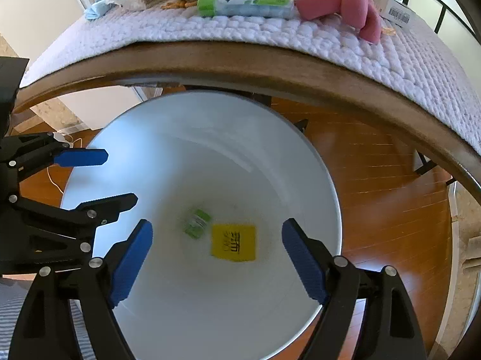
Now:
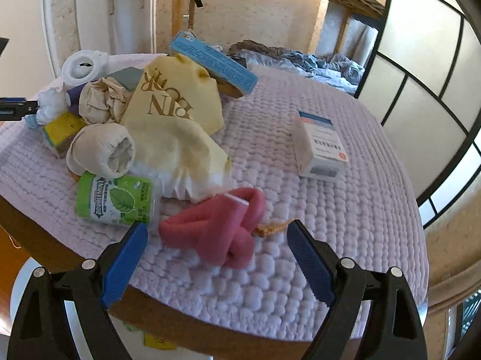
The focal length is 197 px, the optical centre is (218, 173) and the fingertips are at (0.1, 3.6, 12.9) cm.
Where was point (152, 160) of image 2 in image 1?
out of view
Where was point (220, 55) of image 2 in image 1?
out of view
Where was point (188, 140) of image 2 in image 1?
out of view
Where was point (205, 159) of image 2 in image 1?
out of view
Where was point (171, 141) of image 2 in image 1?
out of view
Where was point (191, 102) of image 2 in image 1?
out of view
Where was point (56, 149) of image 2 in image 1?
[144, 1]
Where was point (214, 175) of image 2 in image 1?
out of view
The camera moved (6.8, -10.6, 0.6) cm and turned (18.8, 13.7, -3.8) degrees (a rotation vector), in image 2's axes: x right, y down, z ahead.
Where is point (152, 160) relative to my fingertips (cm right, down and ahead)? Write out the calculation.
In image 1: out of view, so can't triangulate
Depth by eye: about 13.4 cm
Right of the camera: about -4.7 cm
Down from the camera: about -0.9 cm
From the fingertips = (right, down, depth) - fingertips = (-4.7, -0.9, 13.4) - (0.1, 3.6, 12.9) = (-4.8, -4.5, 0.5) cm
Between the fingers? no
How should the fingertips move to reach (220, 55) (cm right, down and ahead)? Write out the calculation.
In image 1: out of view, so can't triangulate
Depth by eye: about 16.0 cm
Right of the camera: about 0.1 cm
Down from the camera: about -11.0 cm
From the fingertips = (right, down, depth) - fingertips = (0.1, -11.0, 16.0) - (0.1, 3.6, 12.9) = (0.0, -14.6, 3.1) cm
Between the fingers? no
